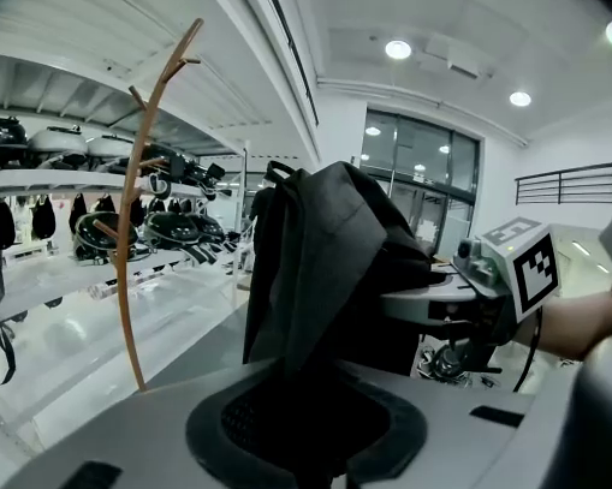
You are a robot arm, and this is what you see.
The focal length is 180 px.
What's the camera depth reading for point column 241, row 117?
2.70 metres
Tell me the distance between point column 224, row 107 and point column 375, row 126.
4.21 metres
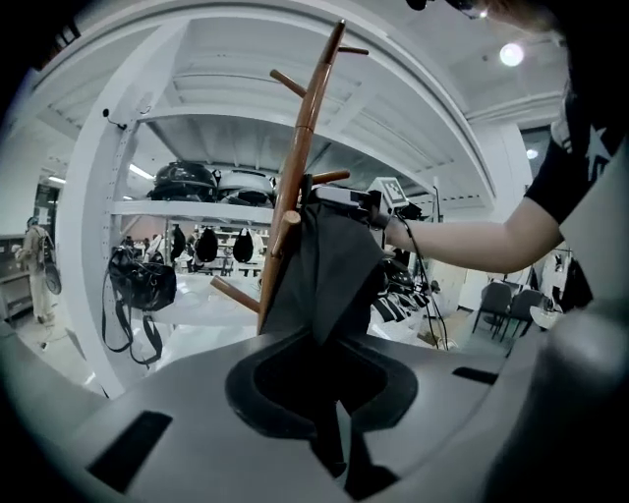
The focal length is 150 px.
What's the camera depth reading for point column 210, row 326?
0.47 metres
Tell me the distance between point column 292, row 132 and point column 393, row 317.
1.09 metres
